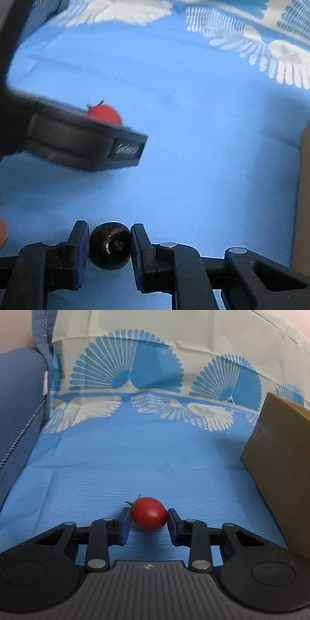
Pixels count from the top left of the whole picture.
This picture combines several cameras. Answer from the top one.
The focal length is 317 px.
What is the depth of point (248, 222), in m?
0.230
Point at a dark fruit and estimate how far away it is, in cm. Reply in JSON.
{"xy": [109, 247], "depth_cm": 12.4}
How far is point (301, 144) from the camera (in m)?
0.291
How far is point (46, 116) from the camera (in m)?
0.107
